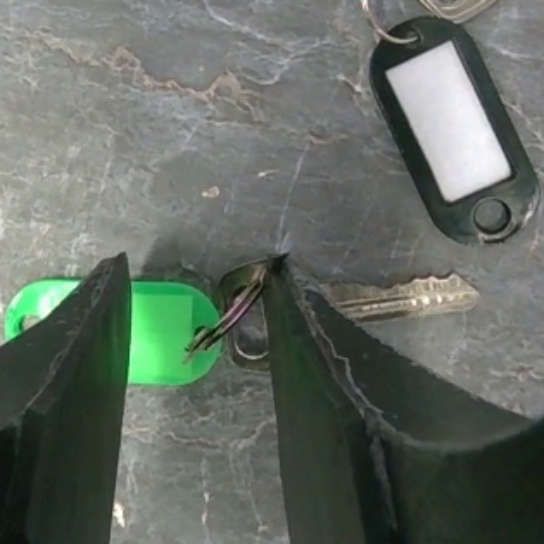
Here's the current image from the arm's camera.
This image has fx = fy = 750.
What horizontal direction, left or right, takes the green tag to the black-tagged key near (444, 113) in this picture? -> right
Check this for me: is the black-tagged key narrower than 0.01 m? -> nope
In the image, is the black-tagged key up or down from the green tag? -> up
